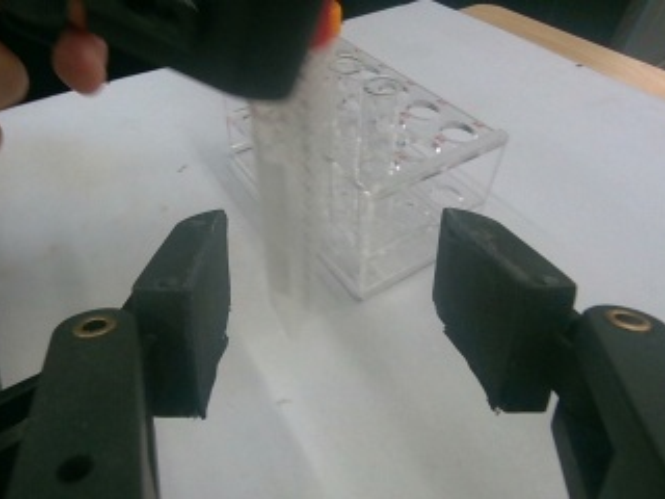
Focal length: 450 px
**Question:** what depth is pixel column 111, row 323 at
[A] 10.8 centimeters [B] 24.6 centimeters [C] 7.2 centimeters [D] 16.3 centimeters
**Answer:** [C] 7.2 centimeters

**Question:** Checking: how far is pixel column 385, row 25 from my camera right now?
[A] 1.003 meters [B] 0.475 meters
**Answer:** [B] 0.475 meters

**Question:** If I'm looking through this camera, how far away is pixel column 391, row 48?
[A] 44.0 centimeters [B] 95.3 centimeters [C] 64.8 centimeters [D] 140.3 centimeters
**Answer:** [A] 44.0 centimeters

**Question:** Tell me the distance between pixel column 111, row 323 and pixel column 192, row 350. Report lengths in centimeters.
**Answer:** 1.4 centimeters.

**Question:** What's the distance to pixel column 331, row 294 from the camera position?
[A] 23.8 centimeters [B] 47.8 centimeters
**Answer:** [A] 23.8 centimeters

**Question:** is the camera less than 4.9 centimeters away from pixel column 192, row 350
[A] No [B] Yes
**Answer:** [A] No

